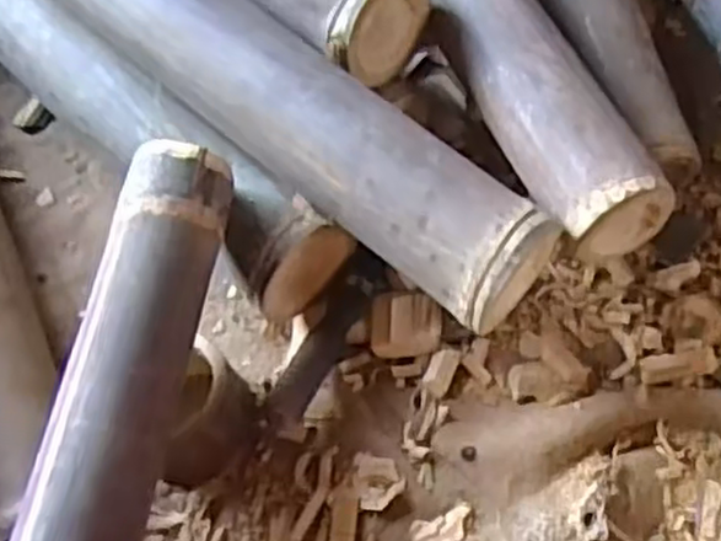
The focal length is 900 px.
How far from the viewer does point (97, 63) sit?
0.64m

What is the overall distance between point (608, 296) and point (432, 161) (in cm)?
17.2

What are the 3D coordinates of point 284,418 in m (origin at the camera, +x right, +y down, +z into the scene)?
(-0.044, 0.089, 0.573)

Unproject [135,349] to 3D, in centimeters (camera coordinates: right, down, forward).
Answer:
(-11.6, 4.1, 50.8)

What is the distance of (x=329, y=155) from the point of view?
0.53 m

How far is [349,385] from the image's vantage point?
1.984 ft

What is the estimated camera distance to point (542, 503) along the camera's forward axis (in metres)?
0.54

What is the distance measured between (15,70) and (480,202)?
14.87 inches

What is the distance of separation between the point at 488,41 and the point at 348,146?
126 millimetres

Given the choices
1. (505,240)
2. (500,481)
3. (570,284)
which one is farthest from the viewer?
(570,284)

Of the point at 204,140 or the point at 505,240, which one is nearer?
the point at 505,240

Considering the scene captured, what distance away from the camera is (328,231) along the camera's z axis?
1.900 feet

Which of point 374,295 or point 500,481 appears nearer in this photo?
point 500,481

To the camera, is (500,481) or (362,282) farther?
(362,282)

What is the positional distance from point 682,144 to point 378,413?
0.27m

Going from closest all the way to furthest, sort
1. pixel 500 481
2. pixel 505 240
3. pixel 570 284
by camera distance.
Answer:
pixel 505 240 → pixel 500 481 → pixel 570 284

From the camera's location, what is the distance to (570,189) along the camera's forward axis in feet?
1.70

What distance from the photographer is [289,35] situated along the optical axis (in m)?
0.57

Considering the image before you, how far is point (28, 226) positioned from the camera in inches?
27.57

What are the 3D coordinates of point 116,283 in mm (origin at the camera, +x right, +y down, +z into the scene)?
(-130, 6, 519)

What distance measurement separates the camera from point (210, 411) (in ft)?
1.82

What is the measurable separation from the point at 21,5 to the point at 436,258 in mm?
378

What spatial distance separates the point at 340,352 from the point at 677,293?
0.23 meters
